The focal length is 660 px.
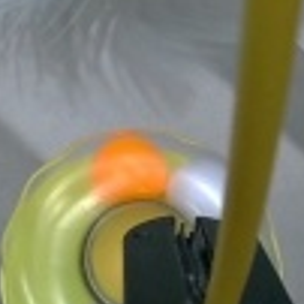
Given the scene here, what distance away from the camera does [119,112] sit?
0.43 m

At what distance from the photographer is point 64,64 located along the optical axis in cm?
43.6

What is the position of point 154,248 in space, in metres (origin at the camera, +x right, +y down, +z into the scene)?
(0.000, 0.018, 0.118)

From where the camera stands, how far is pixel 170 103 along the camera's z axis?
1.444ft

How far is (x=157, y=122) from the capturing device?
43.7 centimetres

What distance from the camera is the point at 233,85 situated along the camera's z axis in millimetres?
448

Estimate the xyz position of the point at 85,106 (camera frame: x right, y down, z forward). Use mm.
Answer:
(-44, -29, 433)

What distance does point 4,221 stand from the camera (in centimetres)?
41.5

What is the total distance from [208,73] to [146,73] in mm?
42

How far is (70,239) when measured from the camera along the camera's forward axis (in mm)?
173

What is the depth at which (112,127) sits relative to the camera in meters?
0.43
